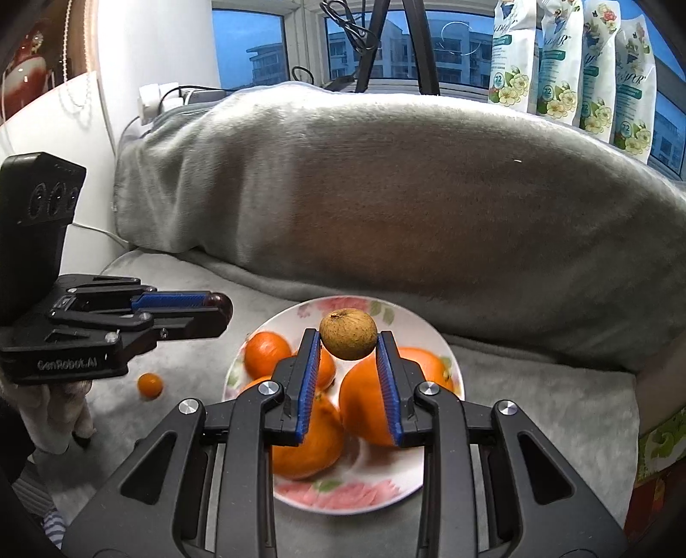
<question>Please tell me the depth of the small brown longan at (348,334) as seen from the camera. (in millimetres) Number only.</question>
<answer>110</answer>
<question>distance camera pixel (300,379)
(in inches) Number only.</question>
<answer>3.3</answer>
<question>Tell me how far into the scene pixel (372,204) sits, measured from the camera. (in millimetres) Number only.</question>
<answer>179</answer>
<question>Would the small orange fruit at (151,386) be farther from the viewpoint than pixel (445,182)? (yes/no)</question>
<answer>Yes.</answer>
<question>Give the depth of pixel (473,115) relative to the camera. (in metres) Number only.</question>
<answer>0.123</answer>
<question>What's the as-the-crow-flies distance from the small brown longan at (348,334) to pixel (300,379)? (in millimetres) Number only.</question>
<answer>32</answer>
